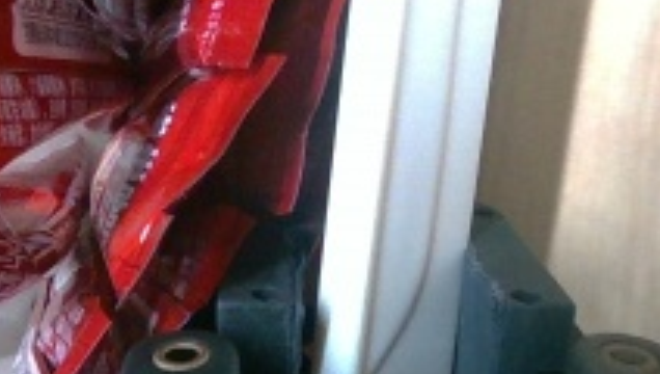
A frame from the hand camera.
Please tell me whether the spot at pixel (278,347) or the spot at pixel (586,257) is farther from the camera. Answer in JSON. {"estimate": "spot at pixel (586,257)"}
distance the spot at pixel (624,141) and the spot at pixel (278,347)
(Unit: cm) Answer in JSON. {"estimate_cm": 7}
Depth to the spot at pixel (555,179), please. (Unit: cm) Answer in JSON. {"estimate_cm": 12}
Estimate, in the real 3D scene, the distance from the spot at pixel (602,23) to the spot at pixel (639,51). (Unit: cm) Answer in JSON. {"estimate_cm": 1}
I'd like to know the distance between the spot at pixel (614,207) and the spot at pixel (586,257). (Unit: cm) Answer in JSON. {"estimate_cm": 1}
